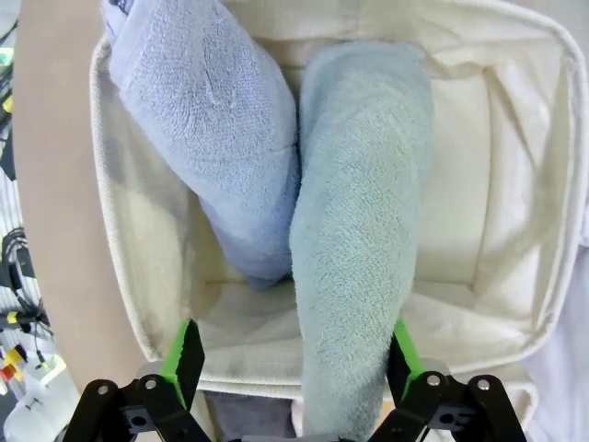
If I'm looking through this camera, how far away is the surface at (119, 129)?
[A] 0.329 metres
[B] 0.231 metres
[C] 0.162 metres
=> [C] 0.162 metres
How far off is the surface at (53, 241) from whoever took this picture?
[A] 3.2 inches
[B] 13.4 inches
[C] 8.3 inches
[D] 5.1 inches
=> [B] 13.4 inches
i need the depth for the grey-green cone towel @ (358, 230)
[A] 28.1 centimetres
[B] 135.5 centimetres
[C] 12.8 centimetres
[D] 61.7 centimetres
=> [C] 12.8 centimetres
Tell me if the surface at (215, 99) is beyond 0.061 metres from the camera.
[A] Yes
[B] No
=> [A] Yes
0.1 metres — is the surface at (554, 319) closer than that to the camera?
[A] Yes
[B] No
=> [B] No
